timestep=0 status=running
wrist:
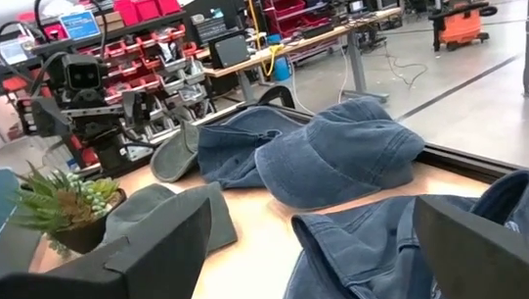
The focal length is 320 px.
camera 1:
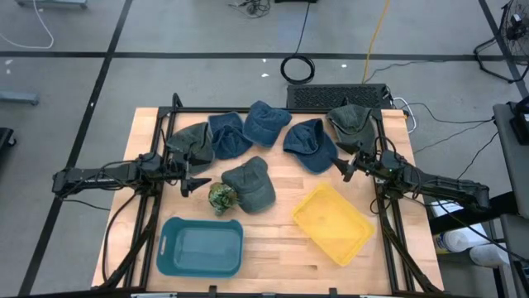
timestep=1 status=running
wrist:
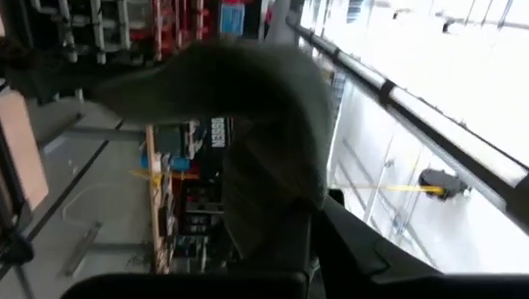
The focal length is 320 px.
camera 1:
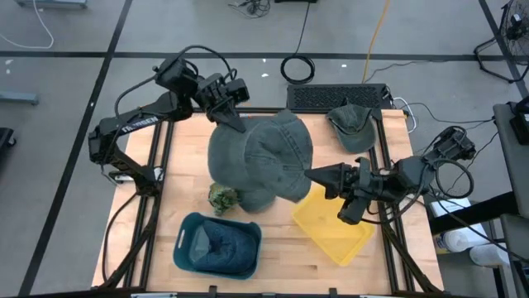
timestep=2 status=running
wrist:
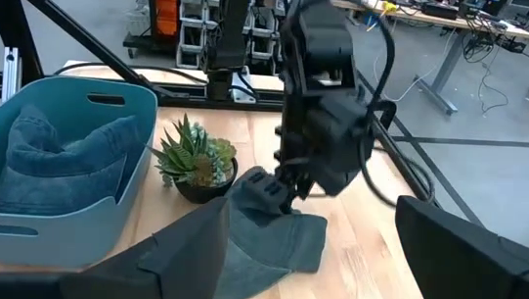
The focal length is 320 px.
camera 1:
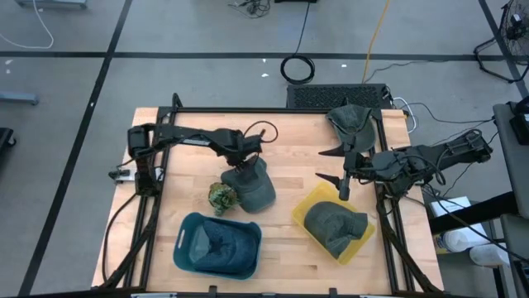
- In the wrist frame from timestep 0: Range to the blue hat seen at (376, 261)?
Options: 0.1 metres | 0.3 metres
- 0.3 metres
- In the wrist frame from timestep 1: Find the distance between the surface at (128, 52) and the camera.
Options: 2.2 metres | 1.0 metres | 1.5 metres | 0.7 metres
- 2.2 metres
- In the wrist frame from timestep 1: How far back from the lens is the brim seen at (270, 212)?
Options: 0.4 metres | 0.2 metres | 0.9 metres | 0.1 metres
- 0.1 metres
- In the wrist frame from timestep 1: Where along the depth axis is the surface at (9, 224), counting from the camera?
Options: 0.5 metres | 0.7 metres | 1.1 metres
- 0.7 metres
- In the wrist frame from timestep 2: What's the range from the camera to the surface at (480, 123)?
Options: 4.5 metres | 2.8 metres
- 2.8 metres
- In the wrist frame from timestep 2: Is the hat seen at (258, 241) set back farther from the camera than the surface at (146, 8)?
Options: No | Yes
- No
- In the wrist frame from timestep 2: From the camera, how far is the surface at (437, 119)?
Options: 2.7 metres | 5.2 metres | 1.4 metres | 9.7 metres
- 2.7 metres
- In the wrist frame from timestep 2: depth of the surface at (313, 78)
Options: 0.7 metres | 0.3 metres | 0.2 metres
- 0.3 metres
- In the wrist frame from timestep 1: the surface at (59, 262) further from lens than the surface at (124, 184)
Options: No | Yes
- No
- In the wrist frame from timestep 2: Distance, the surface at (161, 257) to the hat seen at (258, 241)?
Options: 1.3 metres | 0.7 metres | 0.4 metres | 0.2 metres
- 0.4 metres
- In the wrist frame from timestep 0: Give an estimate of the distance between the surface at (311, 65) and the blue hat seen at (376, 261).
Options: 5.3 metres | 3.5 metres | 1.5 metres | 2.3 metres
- 5.3 metres
